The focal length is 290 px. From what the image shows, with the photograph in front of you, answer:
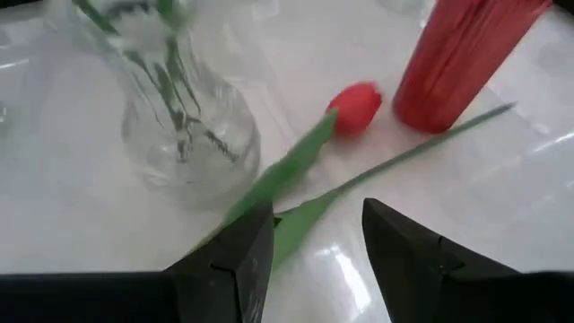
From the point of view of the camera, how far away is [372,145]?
0.776 feet

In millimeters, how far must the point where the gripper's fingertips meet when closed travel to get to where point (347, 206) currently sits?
106

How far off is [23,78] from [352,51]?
1.088ft

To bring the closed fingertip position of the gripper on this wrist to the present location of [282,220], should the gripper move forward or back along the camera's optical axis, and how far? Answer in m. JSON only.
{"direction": "forward", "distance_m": 0.086}

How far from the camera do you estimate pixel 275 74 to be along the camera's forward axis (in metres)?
0.28

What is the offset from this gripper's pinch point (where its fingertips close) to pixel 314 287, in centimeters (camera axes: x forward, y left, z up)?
(7.4, -0.4, -6.0)

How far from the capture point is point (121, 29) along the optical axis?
99 millimetres

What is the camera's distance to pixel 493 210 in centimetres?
20.6

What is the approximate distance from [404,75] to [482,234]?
0.419 feet

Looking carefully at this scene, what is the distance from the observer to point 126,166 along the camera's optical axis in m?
0.23

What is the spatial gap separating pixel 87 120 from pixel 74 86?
0.05m

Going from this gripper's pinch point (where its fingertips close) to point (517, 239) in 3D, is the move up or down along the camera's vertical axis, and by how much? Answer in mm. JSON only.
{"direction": "down", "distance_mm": 33}

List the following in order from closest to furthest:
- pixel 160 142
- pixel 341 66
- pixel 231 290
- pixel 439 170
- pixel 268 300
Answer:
pixel 231 290 < pixel 160 142 < pixel 268 300 < pixel 439 170 < pixel 341 66

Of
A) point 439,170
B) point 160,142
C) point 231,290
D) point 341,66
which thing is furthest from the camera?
point 341,66

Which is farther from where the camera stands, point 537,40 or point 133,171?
point 537,40

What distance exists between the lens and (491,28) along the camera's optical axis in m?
0.16

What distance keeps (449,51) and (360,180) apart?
0.338 ft

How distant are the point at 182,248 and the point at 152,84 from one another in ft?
0.40

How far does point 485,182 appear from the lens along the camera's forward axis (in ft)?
0.72

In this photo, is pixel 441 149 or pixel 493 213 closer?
pixel 493 213

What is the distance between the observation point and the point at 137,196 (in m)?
0.22

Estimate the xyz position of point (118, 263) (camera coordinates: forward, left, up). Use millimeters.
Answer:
(193, 116, -67)

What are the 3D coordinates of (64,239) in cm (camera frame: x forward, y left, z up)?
(20.2, 16.1, -5.3)

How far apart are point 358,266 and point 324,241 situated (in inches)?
1.07

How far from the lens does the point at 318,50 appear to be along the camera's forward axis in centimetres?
29.8

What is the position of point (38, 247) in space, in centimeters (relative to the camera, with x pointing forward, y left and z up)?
(20.0, 17.7, -5.8)

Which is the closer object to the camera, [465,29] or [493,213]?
[465,29]
